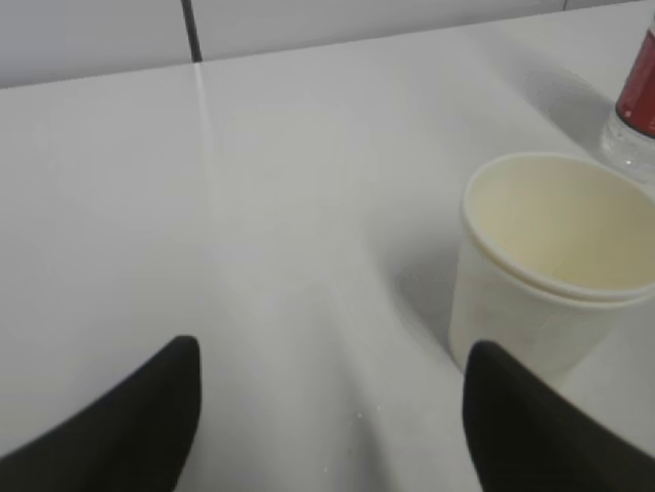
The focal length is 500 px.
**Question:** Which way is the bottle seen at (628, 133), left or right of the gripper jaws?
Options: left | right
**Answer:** right

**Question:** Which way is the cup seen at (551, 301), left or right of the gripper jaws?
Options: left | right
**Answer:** right

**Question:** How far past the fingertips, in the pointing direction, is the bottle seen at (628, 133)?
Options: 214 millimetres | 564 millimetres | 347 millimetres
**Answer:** 214 millimetres

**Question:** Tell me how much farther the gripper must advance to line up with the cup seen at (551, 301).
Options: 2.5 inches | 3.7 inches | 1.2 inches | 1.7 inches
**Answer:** 1.7 inches

